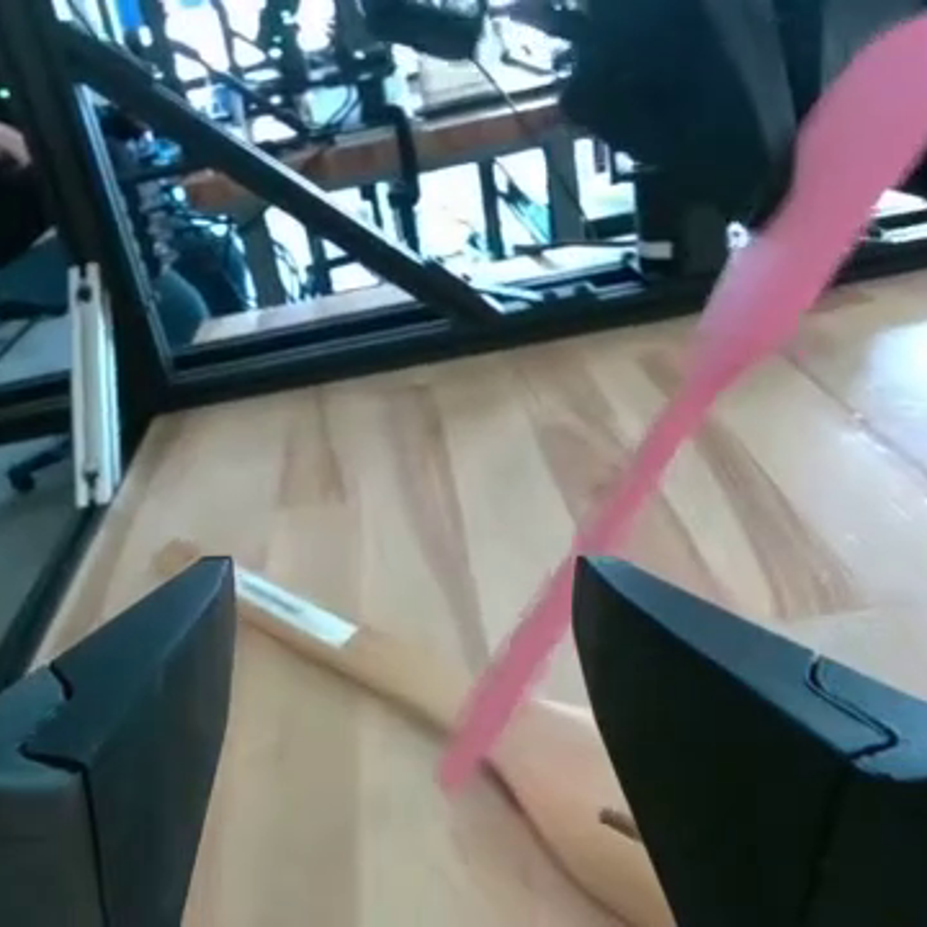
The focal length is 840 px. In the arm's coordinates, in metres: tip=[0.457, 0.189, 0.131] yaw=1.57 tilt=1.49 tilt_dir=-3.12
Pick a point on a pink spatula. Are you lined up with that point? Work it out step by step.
Pink spatula: pixel (874, 124)
Going straight down, the gripper lands: below the image
Gap right in the image ≈ 0.088 m
Gap up in the image ≈ 0.055 m
Image right, in the arm's axes = (cos(yaw), sin(yaw)) = (cos(1.57), sin(1.57)) = (0.001, 1.000)
Image up, in the arm's axes = (-sin(yaw), cos(yaw)) = (-1.000, 0.001)
Move = gap right × image right + gap up × image up = 0.088 × (0.001, 1.000) + 0.055 × (-1.000, 0.001) = (-0.055, 0.088) m
Target = tip + move = (0.457, 0.189) + (-0.055, 0.088) = (0.402, 0.277) m
Length of the move = √((-0.055)² + 0.088²) = 0.104 m
Lined up (within 0.02 m)? 0.104 ≥ 0.02, so no
